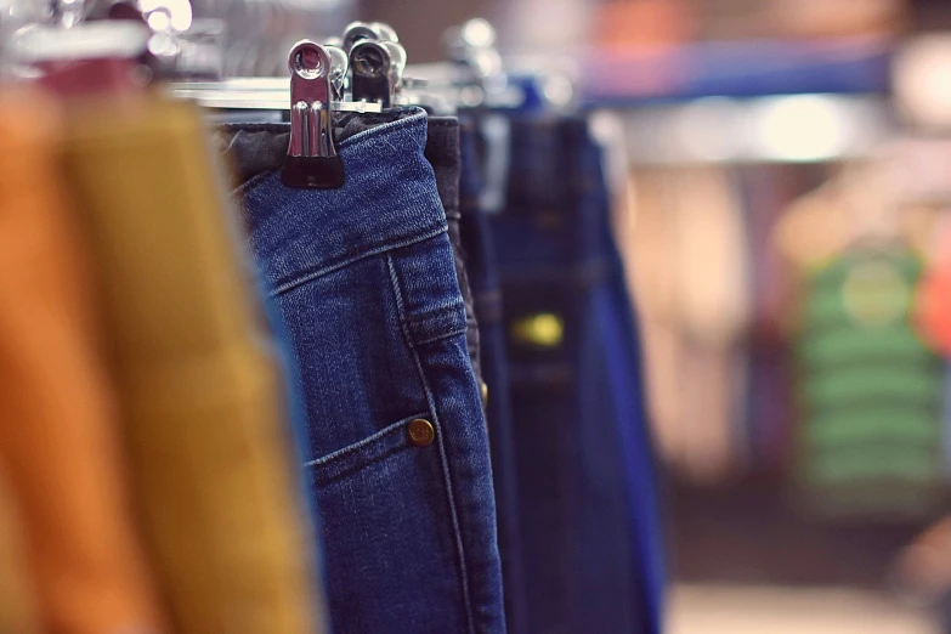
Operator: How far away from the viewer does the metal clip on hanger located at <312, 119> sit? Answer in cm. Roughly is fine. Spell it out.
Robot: fifty-five centimetres
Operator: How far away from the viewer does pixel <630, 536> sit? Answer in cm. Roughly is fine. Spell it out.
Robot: seventy-five centimetres
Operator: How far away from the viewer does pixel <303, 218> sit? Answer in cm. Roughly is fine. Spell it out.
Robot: fifty-five centimetres
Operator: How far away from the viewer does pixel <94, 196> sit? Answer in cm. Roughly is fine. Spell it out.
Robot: thirty-nine centimetres
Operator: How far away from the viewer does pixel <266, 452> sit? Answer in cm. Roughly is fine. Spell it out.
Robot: forty centimetres
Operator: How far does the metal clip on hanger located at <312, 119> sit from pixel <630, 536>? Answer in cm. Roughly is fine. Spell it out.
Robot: twenty-nine centimetres
